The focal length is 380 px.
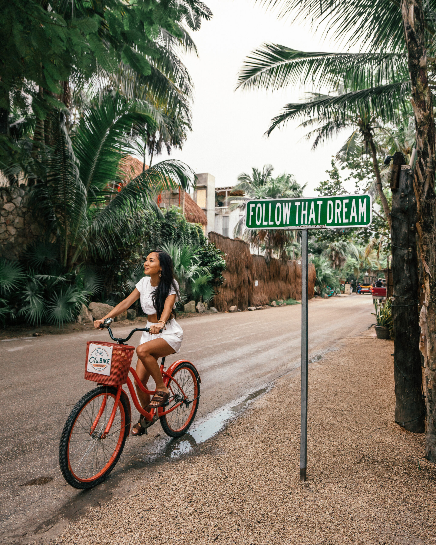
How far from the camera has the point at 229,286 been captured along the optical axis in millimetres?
17469

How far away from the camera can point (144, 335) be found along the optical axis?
11.0 feet

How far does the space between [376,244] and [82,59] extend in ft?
79.1

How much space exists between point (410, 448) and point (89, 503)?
2785 millimetres

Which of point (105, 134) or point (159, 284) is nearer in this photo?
point (159, 284)

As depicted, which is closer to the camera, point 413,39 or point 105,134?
point 413,39

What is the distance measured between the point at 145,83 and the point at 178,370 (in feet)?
42.8

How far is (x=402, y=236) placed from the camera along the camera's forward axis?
3.96 metres

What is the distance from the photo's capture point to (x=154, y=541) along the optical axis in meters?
2.20

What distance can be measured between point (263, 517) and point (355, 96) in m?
9.64

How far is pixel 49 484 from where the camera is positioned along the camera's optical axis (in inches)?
112

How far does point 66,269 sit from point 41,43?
7.06 metres

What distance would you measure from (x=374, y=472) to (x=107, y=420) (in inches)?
84.8

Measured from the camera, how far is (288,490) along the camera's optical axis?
2756 mm

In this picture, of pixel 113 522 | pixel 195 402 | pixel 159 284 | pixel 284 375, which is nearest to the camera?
pixel 113 522

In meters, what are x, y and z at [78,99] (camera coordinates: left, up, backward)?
(5.96, 7.37, -16.38)

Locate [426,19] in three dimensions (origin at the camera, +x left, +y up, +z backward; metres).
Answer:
(-3.79, 4.60, -6.98)

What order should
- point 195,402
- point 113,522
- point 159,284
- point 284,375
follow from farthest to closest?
point 284,375 > point 195,402 > point 159,284 > point 113,522

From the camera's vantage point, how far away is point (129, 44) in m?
5.03

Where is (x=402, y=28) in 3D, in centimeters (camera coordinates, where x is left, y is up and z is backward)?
(-353, 466, -734)

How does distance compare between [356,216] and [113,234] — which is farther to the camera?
[113,234]

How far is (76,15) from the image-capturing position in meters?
5.47

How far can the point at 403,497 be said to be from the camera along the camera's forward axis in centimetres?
272
